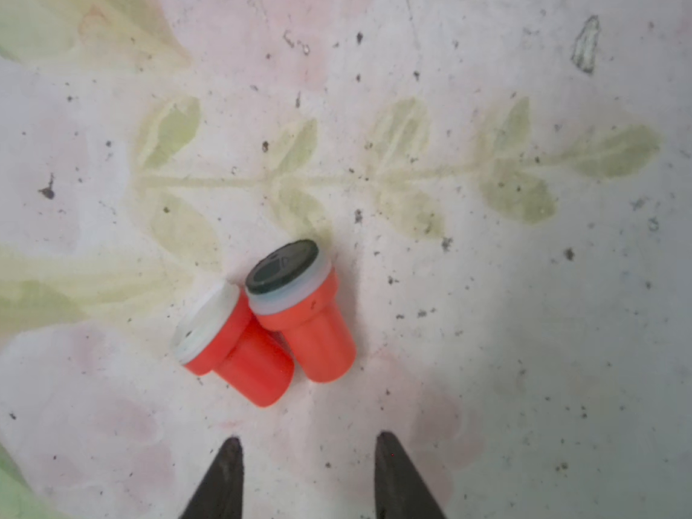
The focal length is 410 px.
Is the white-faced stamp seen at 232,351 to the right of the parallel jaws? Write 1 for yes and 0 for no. 0
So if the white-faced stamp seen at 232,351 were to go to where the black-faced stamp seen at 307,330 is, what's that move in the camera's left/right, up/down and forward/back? right by 2 cm; up by 1 cm; back by 0 cm
